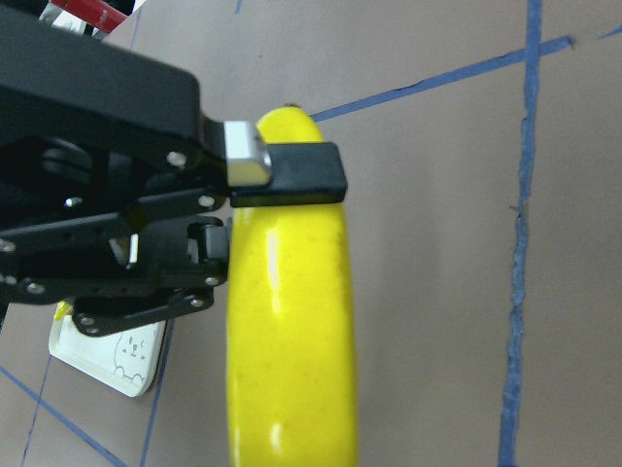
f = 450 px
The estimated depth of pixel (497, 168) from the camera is 30 centimeters.
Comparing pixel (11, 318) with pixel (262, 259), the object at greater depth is pixel (11, 318).
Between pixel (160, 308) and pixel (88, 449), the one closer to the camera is pixel (160, 308).
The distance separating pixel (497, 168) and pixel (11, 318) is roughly 112 centimeters.
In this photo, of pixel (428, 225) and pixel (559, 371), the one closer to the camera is pixel (559, 371).
